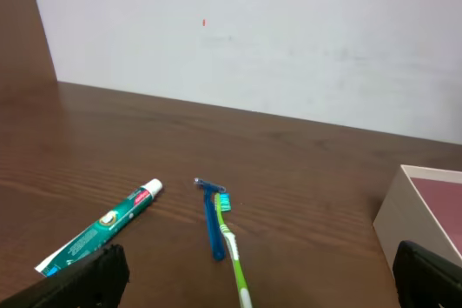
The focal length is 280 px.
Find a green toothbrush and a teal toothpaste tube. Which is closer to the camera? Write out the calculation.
Green toothbrush: at (221, 197), depth ≈ 35.9 cm
Teal toothpaste tube: at (96, 235), depth ≈ 28.2 cm
Compare the depths: 28.2 < 35.9
Closer to the camera: teal toothpaste tube
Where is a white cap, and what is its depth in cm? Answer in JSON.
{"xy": [154, 185], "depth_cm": 34.6}
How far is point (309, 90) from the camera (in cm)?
57.9
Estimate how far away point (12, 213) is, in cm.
31.4
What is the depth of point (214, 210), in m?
0.337
